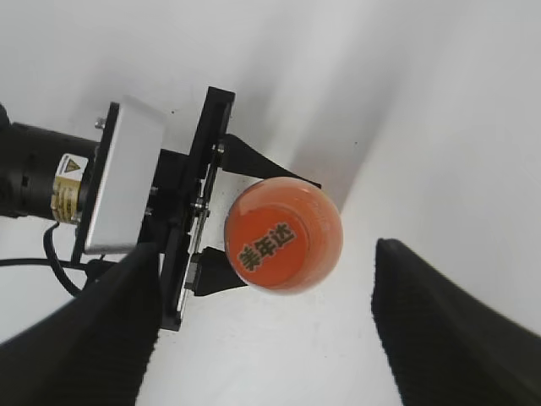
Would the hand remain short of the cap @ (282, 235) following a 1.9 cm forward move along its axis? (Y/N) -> Y
